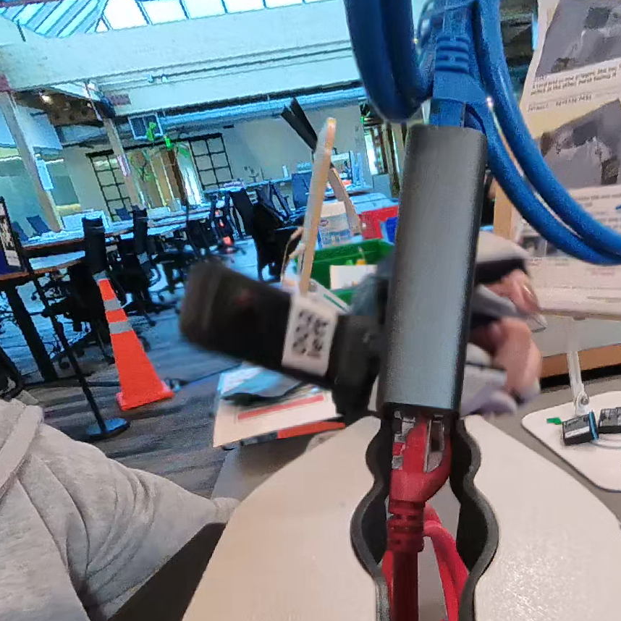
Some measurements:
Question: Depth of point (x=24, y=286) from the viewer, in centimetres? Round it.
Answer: 519 centimetres

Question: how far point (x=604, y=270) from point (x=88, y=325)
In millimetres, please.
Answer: 4804 millimetres

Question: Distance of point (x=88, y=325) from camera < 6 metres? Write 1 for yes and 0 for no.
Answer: 1

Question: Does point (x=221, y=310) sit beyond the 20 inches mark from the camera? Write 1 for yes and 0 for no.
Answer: 0

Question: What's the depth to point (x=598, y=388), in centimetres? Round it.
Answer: 77 centimetres

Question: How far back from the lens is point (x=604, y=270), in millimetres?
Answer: 597 millimetres

